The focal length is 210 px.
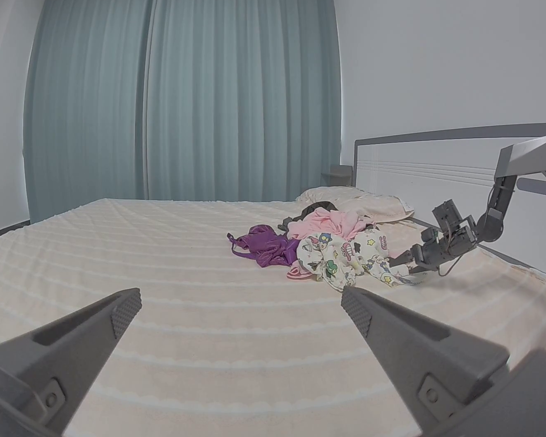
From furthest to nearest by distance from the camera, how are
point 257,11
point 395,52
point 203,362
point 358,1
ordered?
point 257,11, point 358,1, point 395,52, point 203,362

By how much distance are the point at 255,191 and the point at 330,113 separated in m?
0.992

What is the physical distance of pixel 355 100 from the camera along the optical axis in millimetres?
1522

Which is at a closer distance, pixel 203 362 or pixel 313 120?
pixel 203 362

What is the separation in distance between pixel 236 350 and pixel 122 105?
2006mm

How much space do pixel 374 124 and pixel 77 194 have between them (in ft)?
8.567

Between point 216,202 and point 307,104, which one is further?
point 307,104

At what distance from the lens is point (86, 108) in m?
1.324

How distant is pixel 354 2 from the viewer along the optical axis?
1153 millimetres

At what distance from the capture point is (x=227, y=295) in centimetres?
48.3

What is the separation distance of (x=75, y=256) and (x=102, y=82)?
1770 mm

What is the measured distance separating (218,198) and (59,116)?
1.811 metres

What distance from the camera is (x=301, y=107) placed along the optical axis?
1.715 meters

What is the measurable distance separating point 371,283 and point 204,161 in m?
1.530

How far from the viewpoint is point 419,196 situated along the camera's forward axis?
984mm

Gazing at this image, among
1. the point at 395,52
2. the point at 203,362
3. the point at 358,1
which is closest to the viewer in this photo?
the point at 203,362

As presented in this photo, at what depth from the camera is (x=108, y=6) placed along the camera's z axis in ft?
3.454

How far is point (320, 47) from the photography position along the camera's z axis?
156.5 cm

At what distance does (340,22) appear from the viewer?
4.717 ft

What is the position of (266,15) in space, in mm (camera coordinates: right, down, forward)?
(6, -1787, 1395)

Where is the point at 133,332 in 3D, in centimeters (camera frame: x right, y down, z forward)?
(-24.3, 21.7, 32.1)

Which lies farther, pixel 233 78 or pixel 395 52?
pixel 233 78

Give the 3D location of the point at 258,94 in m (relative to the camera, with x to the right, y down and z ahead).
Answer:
(-0.096, -1.017, 1.583)
